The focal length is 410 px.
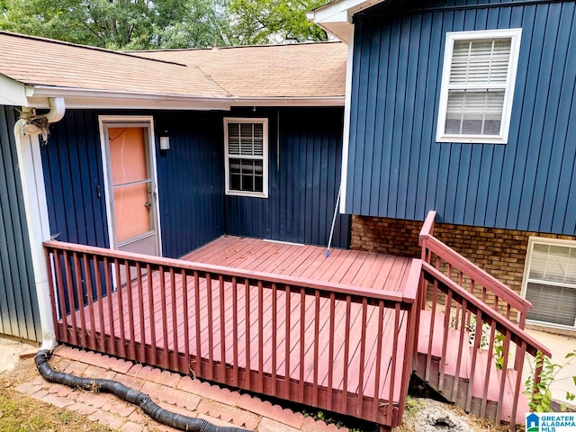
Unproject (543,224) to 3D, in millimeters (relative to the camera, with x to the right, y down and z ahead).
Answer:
(2992, 100, 4859)

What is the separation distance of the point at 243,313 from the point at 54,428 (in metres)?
1.92

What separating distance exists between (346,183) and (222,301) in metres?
2.90

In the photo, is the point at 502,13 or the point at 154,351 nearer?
the point at 154,351

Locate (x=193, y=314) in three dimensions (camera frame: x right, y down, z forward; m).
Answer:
(-1.01, 1.05, 4.42)

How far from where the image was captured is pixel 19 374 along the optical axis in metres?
3.79

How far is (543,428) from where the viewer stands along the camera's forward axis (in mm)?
3150

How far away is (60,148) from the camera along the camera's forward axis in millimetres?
4148

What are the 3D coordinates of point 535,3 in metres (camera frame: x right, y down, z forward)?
(2.61, -2.25, 4.38)

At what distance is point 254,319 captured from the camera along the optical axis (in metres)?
4.29

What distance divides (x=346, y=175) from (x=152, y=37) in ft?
57.6

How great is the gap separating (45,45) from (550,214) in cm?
641

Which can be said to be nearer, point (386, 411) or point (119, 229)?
point (386, 411)

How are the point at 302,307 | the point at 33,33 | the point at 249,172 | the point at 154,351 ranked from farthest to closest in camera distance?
the point at 33,33
the point at 249,172
the point at 154,351
the point at 302,307

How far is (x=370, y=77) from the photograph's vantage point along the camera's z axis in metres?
5.15

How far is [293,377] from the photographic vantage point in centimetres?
332

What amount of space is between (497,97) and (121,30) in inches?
776

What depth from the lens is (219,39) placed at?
63.6 ft

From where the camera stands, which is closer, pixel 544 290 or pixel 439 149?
pixel 439 149

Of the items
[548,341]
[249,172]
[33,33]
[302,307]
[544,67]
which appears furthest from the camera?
[33,33]

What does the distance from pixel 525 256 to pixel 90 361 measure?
19.3 ft

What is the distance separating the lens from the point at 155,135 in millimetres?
5523

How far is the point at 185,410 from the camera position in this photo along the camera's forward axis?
3355 mm
